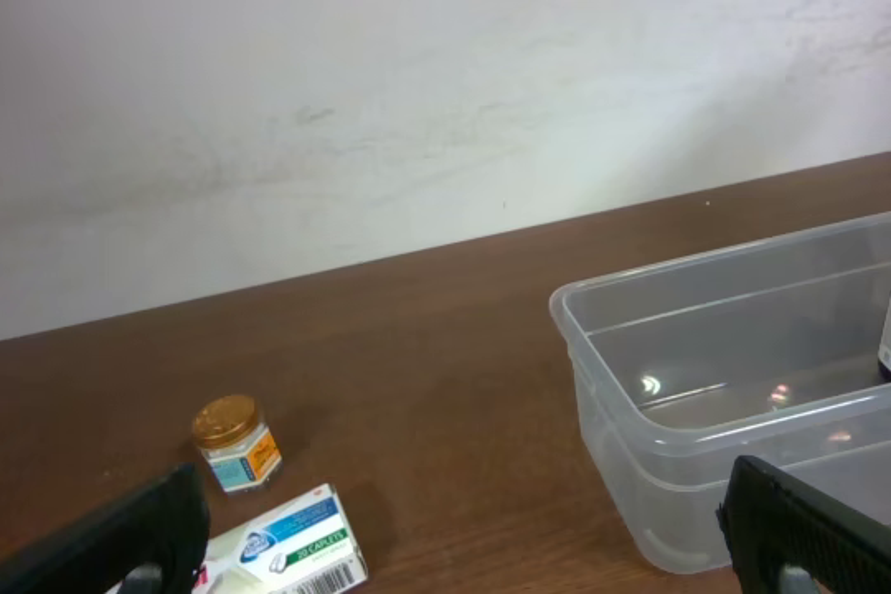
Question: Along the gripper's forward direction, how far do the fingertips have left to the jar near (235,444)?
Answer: That'd be 17.3 cm.

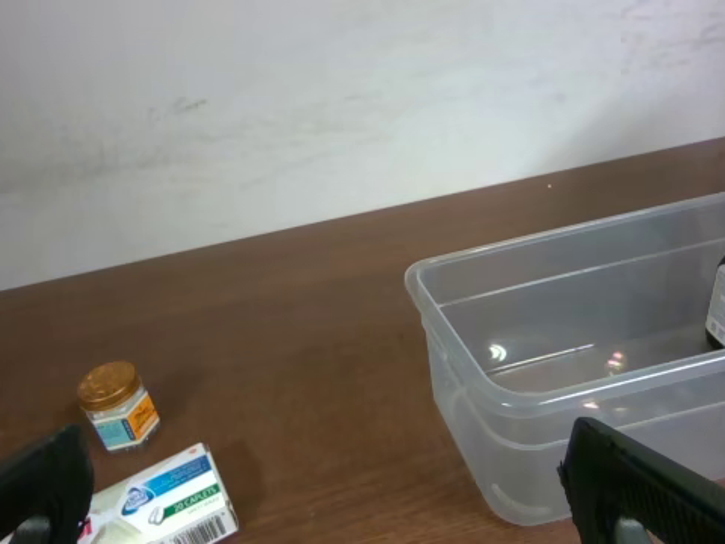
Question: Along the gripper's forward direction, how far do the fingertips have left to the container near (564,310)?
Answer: That'd be 21.9 cm.

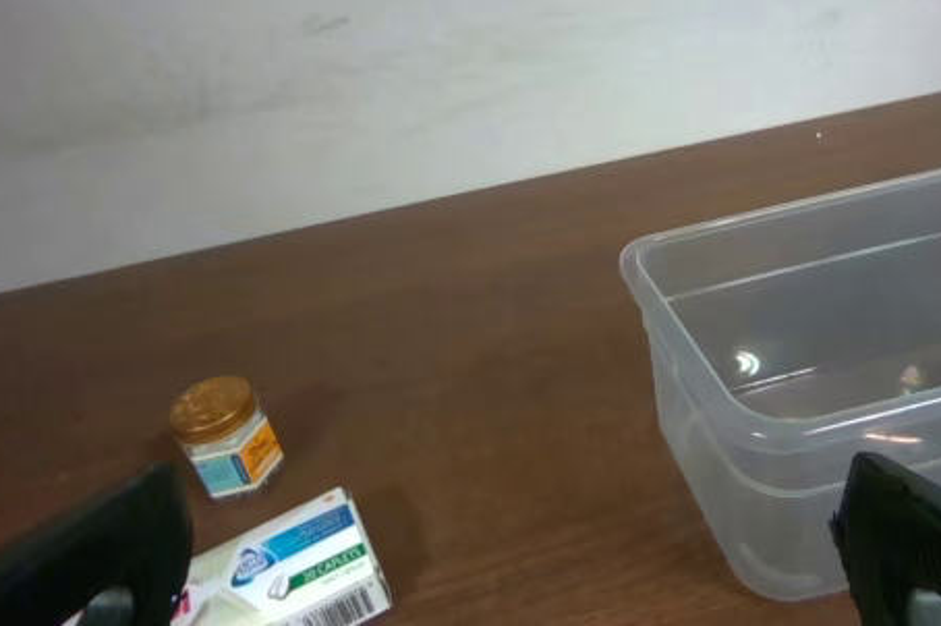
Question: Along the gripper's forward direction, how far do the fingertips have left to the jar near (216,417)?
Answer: That'd be 17.8 cm.

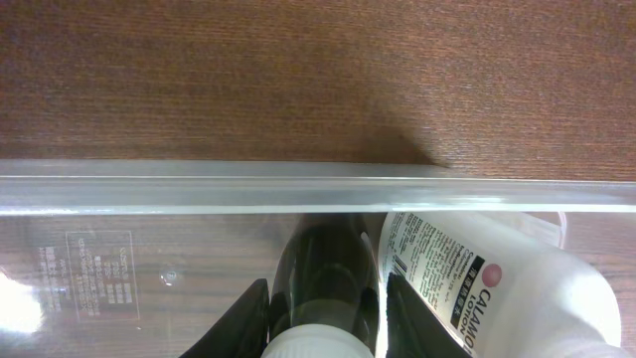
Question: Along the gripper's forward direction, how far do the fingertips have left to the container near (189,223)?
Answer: That'd be 6.6 cm.

